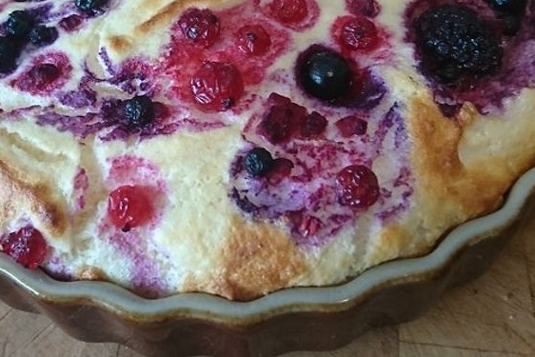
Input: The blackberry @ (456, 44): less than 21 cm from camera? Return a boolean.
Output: False
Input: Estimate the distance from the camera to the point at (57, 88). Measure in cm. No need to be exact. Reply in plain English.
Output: The depth is 36 cm.
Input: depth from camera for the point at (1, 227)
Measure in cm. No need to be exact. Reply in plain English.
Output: The camera is 34 cm from the point at (1, 227).
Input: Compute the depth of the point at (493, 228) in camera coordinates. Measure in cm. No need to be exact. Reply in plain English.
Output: 32 cm.
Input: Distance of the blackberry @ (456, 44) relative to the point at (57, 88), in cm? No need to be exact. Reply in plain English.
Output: Just about 12 cm.
